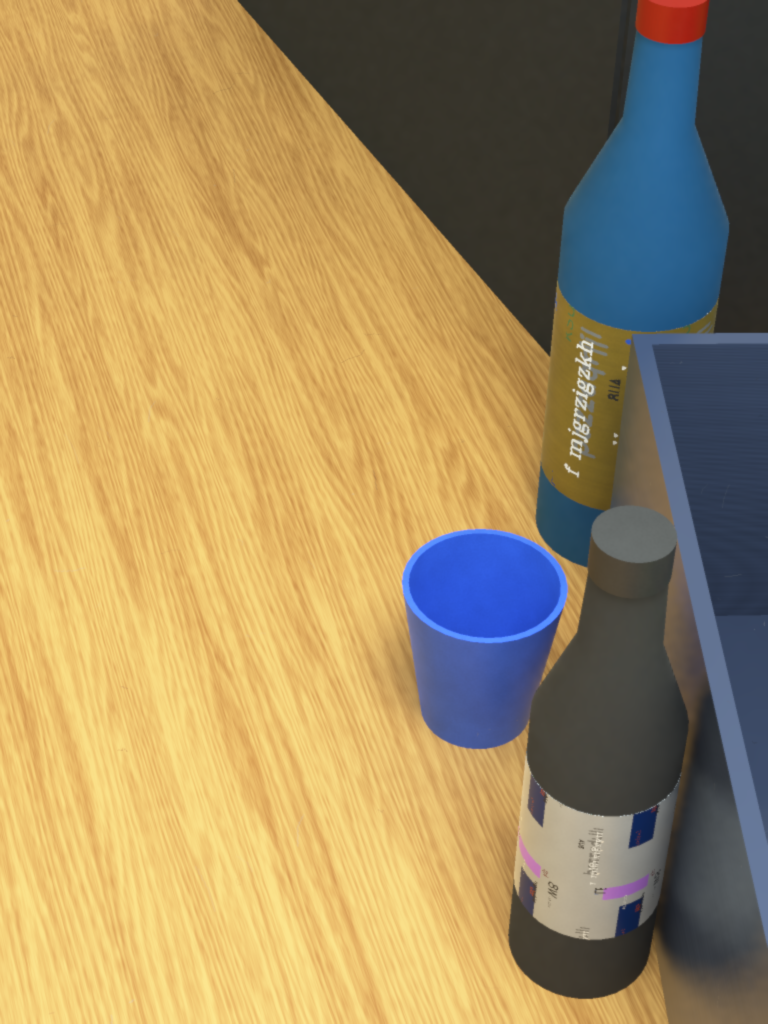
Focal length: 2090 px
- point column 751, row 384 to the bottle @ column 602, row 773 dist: 239 mm
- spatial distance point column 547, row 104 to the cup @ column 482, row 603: 292 mm
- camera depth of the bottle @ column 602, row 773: 771 mm
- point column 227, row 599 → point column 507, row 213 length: 301 mm
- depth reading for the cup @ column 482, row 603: 978 mm
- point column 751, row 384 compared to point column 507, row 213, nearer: point column 751, row 384
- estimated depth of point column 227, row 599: 1036 mm
